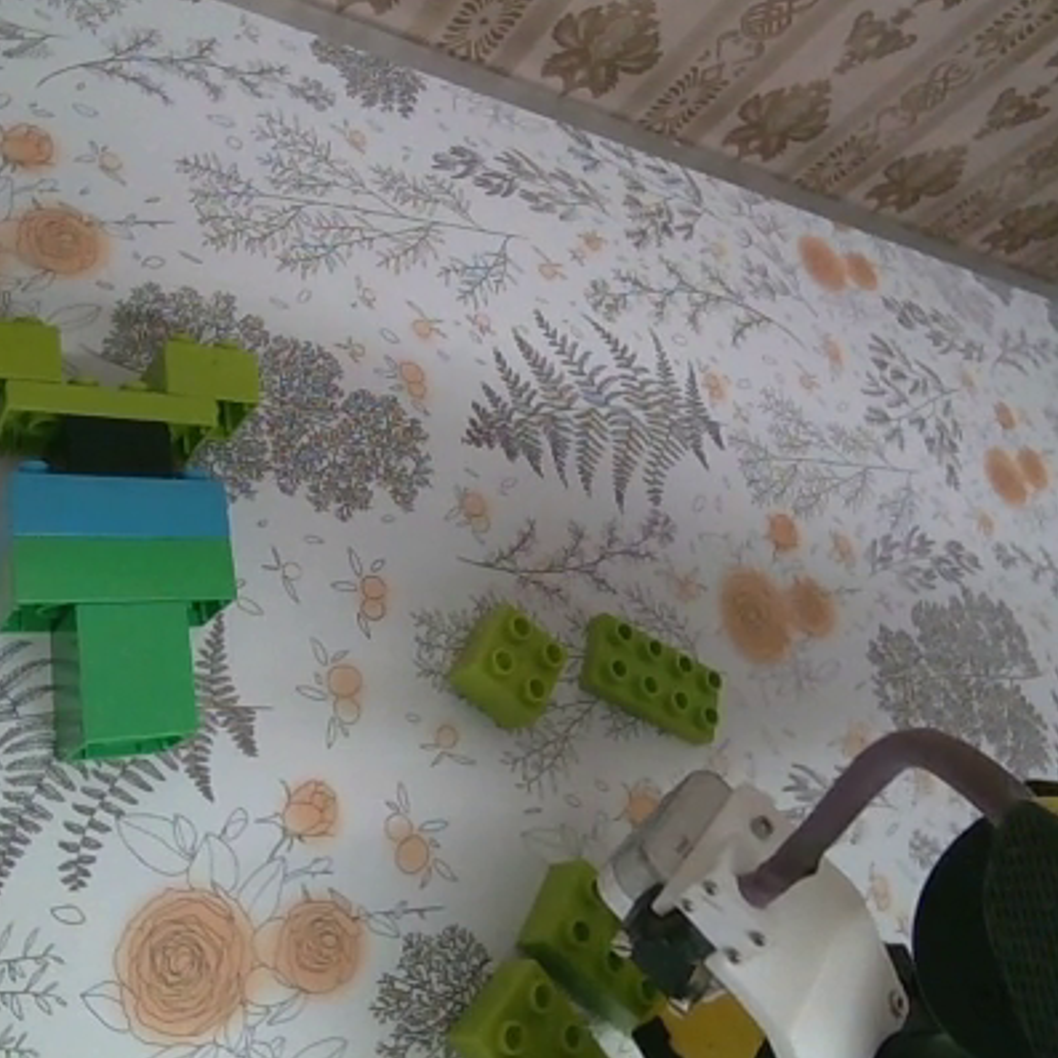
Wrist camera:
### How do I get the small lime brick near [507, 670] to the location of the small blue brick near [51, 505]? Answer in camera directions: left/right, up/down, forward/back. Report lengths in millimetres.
left 131, then up 60, then back 75

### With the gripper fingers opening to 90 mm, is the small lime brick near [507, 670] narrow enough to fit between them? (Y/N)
Y

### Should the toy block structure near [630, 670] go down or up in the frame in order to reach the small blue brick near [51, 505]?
up

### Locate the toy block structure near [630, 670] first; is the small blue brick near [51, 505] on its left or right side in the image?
left

